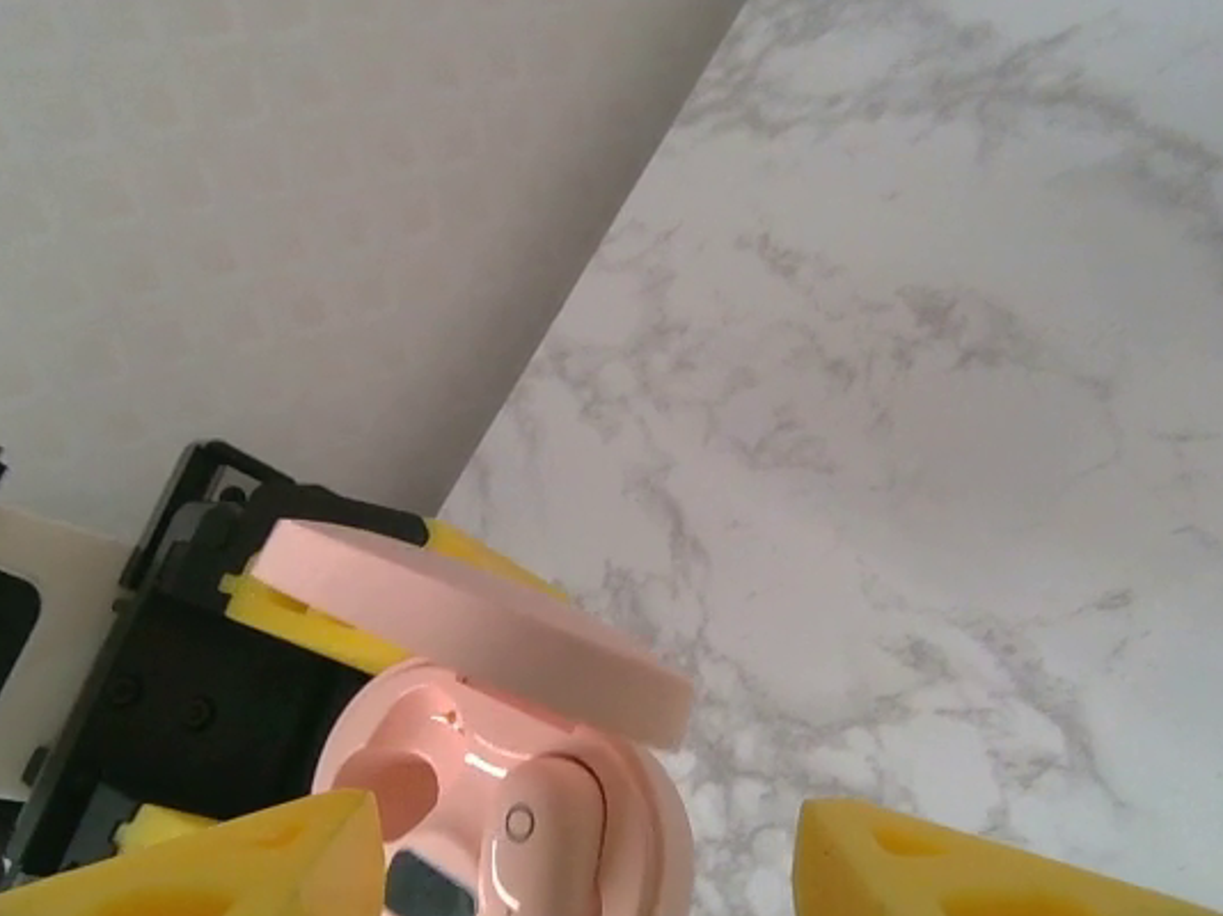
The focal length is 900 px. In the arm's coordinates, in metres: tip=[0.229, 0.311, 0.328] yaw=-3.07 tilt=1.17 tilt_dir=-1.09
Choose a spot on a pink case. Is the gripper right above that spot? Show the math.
Pink case: at (516, 678)
Spot straight below the gripper: (680, 840)
Offset right in the image ≈ 0.002 m
Offset up in the image ≈ 0.012 m
Image right, in the arm's axes = (cos(yaw), sin(yaw)) = (cos(-3.07), sin(-3.07)) = (-0.997, -0.072)
Image up, in the arm's axes = (-sin(yaw), cos(yaw)) = (0.072, -0.997)
Move = offset right × image right + offset up × image up = 0.002 × (-0.997, -0.072) + 0.012 × (0.072, -0.997) = (-0.001, -0.012) m
Goal = tip + move = (0.229, 0.311) + (-0.001, -0.012) = (0.228, 0.299) m
Distance to move = √((-0.001)² + (-0.012)²) = 0.012 m
Lined up (within 0.02 m)? 0.012 < 0.02, so yes
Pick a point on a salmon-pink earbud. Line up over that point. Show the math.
Salmon-pink earbud: at (546, 832)
Spot straight below the gripper: (680, 840)
Offset right in the image ≈ -0.013 m
Offset up in the image ≈ 0.001 m
Image right, in the arm's axes = (cos(yaw), sin(yaw)) = (cos(-3.07), sin(-3.07)) = (-0.997, -0.072)
Image up, in the arm's axes = (-sin(yaw), cos(yaw)) = (0.072, -0.997)
Move = offset right × image right + offset up × image up = -0.013 × (-0.997, -0.072) + 0.001 × (0.072, -0.997) = (0.013, 0.000) m
Goal = tip + move = (0.229, 0.311) + (0.013, 0.000) = (0.242, 0.311) m
Distance to move = √(0.013² + 0.000²) = 0.013 m
Lined up to begin with (within 0.02 m)? 0.013 < 0.02, so yes
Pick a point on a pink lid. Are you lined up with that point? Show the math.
Pink lid: at (495, 630)
Spot straight below the gripper: (680, 840)
Offset right in the image ≈ 0.002 m
Offset up in the image ≈ 0.016 m
Image right, in the arm's axes = (cos(yaw), sin(yaw)) = (cos(-3.07), sin(-3.07)) = (-0.997, -0.072)
Image up, in the arm's axes = (-sin(yaw), cos(yaw)) = (0.072, -0.997)
Move = offset right × image right + offset up × image up = 0.002 × (-0.997, -0.072) + 0.016 × (0.072, -0.997) = (-0.001, -0.016) m
Goal = tip + move = (0.229, 0.311) + (-0.001, -0.016) = (0.228, 0.295) m
Distance to move = √((-0.001)² + (-0.016)²) = 0.016 m
Lined up (within 0.02 m)? 0.016 < 0.02, so yes
